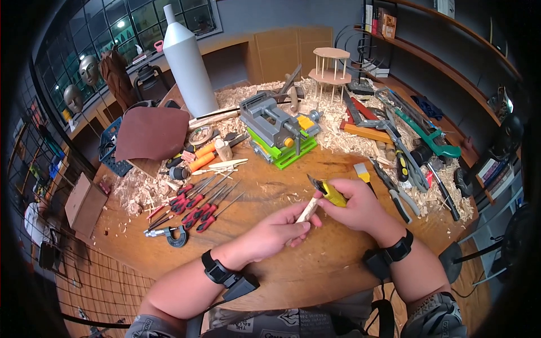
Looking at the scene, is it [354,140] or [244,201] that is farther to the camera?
[354,140]

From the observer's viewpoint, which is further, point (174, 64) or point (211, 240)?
point (174, 64)

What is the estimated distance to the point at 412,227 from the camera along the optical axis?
270 millimetres

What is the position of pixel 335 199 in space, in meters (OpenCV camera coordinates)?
(0.098, 0.054, 0.243)

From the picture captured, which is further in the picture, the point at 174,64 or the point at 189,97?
the point at 189,97

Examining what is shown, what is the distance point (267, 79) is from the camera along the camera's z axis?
1847 millimetres

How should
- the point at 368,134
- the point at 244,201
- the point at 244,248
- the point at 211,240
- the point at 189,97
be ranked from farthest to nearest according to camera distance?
the point at 189,97, the point at 368,134, the point at 244,201, the point at 211,240, the point at 244,248

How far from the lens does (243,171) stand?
441 mm

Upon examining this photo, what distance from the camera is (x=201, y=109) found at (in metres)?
0.550

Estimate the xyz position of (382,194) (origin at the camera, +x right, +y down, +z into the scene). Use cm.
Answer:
(27.2, 7.4, 35.2)

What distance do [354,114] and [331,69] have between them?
0.208 meters

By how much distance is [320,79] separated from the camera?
49.4 cm

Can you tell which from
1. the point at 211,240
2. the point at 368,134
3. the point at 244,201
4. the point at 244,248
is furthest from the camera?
the point at 368,134

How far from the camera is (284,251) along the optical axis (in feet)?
1.020

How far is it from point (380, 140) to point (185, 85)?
0.623 meters

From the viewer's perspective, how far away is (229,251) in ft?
0.799

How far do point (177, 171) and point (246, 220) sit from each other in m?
0.232

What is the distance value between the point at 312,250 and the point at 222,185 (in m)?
0.258

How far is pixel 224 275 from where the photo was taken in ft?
0.763

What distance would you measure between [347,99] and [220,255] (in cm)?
61.7

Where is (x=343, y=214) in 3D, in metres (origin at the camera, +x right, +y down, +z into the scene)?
(0.114, 0.079, 0.245)

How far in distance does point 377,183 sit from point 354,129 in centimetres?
17.1

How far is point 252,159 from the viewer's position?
0.464 m
